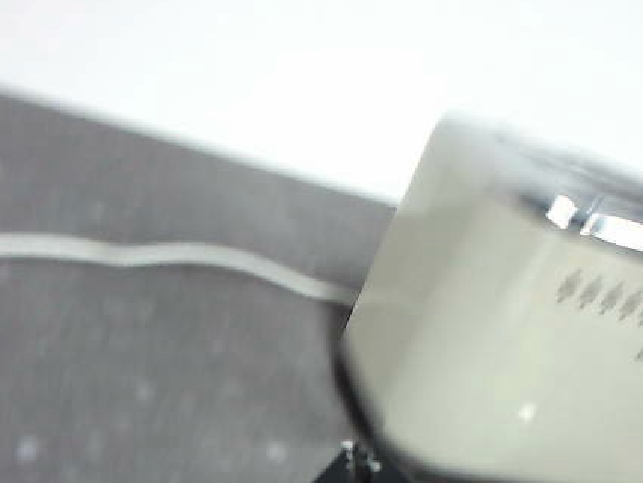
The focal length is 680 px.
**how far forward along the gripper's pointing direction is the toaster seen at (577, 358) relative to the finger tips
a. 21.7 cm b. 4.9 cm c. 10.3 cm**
a

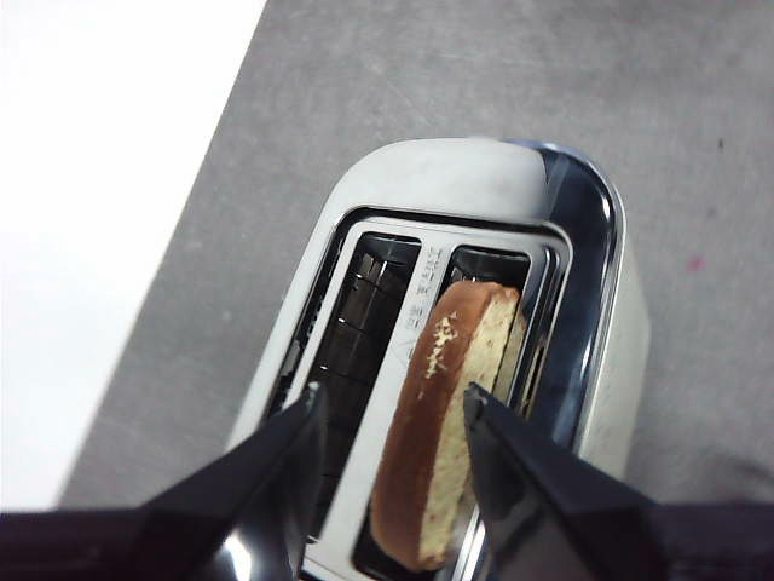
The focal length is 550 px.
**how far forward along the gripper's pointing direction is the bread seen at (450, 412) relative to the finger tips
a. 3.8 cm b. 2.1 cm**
a

